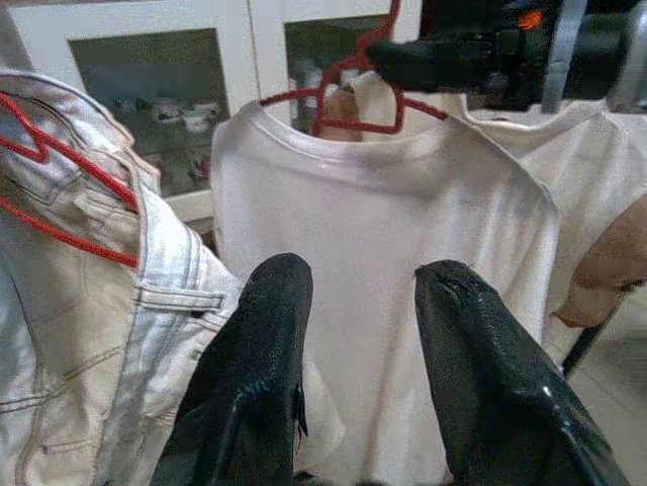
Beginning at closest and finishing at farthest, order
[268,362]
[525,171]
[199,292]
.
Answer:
[268,362] → [199,292] → [525,171]

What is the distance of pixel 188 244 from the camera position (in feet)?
0.75

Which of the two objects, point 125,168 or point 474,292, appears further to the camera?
point 125,168

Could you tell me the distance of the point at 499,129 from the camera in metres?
0.41

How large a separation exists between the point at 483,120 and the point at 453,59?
0.597 ft

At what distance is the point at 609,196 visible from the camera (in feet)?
1.36

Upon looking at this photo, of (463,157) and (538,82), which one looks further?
(463,157)

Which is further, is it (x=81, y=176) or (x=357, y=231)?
(x=357, y=231)

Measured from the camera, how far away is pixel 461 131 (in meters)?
0.36

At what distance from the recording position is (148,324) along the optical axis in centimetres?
22.6

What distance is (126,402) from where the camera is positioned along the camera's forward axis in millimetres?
244

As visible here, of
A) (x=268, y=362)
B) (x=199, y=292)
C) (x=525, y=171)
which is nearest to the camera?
(x=268, y=362)

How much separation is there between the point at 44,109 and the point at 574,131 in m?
0.44

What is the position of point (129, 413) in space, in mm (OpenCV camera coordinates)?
(-122, 106, 253)

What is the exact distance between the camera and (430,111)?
0.37 meters

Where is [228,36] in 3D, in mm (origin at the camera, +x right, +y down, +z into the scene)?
(-183, -382, 763)

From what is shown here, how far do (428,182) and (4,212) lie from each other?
33.7cm

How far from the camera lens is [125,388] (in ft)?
0.78

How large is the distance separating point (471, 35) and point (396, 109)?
159 mm

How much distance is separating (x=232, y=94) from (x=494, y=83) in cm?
67.8

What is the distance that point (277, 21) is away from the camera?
774mm

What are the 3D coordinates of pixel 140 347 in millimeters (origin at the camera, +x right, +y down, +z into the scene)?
(-105, 59, 229)

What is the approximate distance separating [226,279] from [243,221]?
0.775 ft
